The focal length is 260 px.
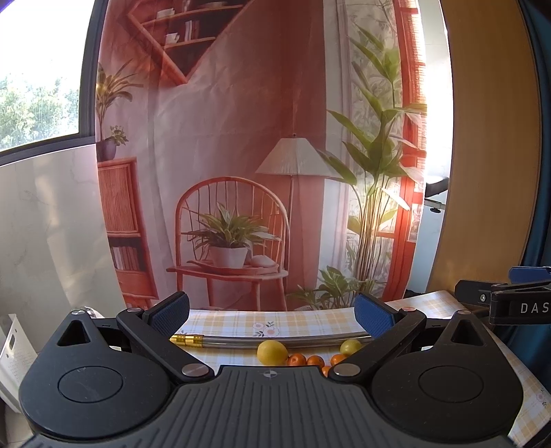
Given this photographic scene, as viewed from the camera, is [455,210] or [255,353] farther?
[455,210]

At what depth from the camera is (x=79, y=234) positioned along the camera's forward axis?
39.10 inches

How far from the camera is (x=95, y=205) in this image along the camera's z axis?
1013 mm

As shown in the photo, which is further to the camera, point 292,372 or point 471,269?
point 471,269

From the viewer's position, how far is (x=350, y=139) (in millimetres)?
770

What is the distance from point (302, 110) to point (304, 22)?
1.077ft

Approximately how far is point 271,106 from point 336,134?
22.5 centimetres

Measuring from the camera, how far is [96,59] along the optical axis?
85.4 cm

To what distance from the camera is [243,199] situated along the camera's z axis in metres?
0.85

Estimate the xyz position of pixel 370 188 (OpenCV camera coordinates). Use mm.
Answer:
(340, -153, 823)

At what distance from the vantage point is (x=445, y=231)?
70.0cm

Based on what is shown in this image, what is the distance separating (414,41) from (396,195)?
1.955 ft

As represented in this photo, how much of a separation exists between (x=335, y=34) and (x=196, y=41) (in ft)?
1.53

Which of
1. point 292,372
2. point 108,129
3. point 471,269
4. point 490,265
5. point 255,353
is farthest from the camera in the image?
point 108,129

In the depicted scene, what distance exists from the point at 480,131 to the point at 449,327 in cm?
79.9

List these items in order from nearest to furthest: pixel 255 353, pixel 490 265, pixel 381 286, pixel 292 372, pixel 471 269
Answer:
pixel 292 372
pixel 255 353
pixel 490 265
pixel 471 269
pixel 381 286

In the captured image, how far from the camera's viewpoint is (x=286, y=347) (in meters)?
0.52

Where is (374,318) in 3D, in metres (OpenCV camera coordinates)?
(0.051, 0.041, 0.113)

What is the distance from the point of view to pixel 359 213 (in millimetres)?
855

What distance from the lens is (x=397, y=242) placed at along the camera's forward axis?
0.88 metres

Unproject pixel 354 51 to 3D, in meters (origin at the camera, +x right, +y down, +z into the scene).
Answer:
(0.277, -0.598, 0.664)

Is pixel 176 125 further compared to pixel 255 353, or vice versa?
pixel 176 125

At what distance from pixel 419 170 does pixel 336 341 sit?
65.7 centimetres
